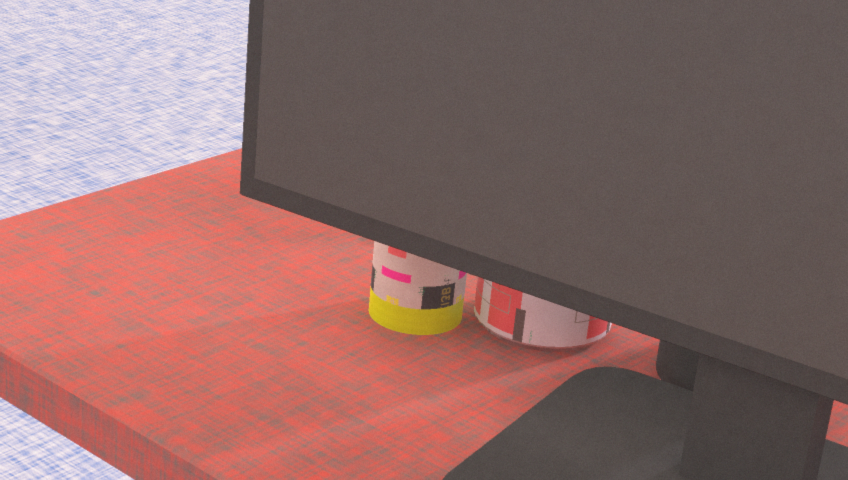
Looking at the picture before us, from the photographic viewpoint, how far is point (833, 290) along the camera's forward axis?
69.1 centimetres

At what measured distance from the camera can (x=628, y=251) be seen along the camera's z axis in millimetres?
737

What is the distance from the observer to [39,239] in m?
0.960

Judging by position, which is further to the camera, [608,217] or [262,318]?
[262,318]

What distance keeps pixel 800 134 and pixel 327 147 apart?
0.769 ft

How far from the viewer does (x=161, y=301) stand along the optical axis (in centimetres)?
90.3

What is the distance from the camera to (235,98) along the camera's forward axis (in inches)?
141.12

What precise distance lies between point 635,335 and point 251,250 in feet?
0.732

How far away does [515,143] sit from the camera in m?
0.751

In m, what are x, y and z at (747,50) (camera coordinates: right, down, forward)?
(0.129, -0.075, 0.680)

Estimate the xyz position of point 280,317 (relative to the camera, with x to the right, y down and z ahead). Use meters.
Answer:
(-0.075, 0.041, 0.899)

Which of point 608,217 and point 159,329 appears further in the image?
point 159,329

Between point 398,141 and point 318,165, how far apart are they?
0.050 meters

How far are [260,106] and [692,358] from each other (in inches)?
9.70

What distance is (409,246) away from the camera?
80.1 centimetres

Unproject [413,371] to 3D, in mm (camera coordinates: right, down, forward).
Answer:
(-5, 66, 858)

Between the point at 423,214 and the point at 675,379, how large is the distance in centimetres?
16.7

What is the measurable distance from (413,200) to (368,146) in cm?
3.3

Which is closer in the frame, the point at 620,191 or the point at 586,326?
the point at 620,191

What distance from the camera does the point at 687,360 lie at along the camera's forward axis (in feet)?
2.794

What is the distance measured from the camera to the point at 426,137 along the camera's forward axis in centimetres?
77.6
